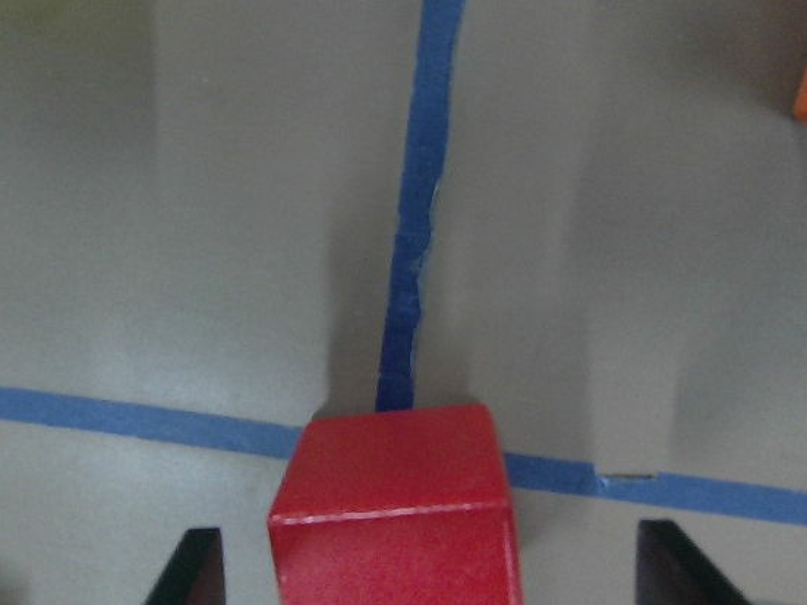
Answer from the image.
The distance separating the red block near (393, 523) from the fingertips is 3 centimeters.
